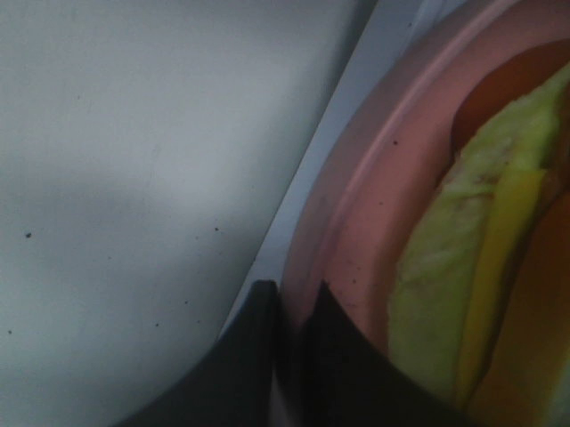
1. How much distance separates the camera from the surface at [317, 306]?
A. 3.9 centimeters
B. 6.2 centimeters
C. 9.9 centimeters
C. 9.9 centimeters
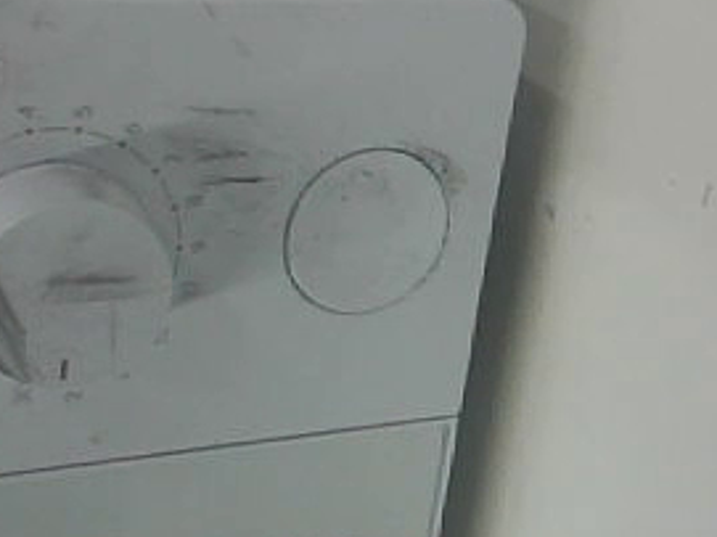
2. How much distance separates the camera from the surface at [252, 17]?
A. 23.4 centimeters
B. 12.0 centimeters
A. 23.4 centimeters
